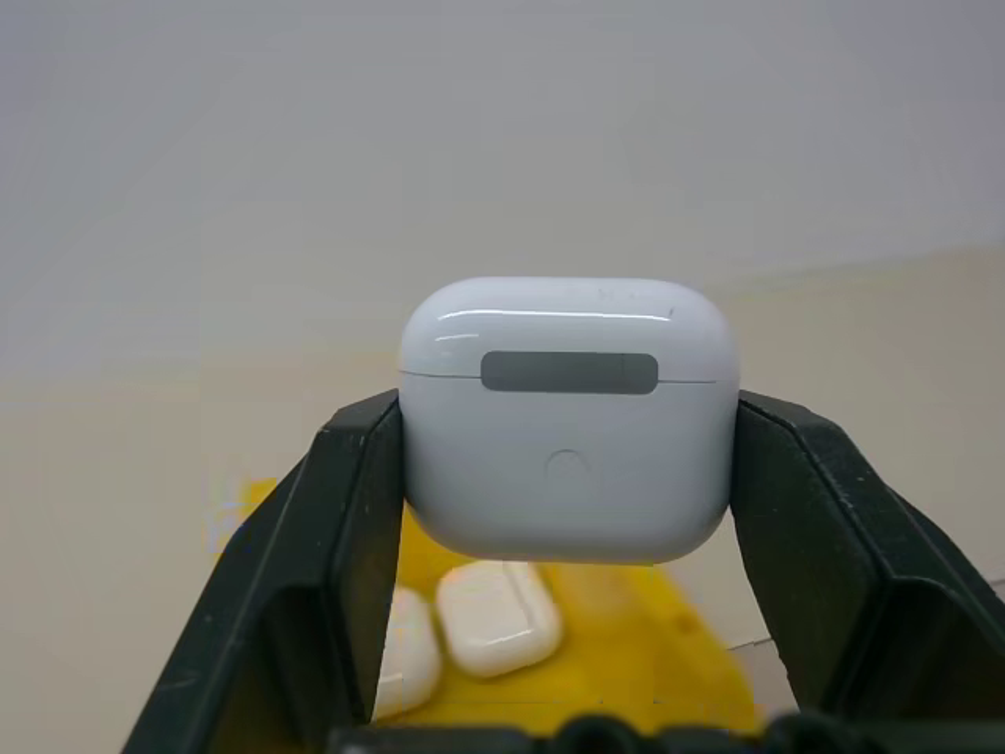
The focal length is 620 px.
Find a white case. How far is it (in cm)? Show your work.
Location: (570, 401)
Endpoints: (404, 420), (734, 420)
Span in the image = 734 - 404 = 330 px
Physical span ≈ 4.7 cm
Distance = focal length × physical span / span in the image = 620 × 4.7 / 330 = 8.8 cm
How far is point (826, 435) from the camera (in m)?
0.075
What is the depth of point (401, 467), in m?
0.093
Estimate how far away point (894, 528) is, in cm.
6.2
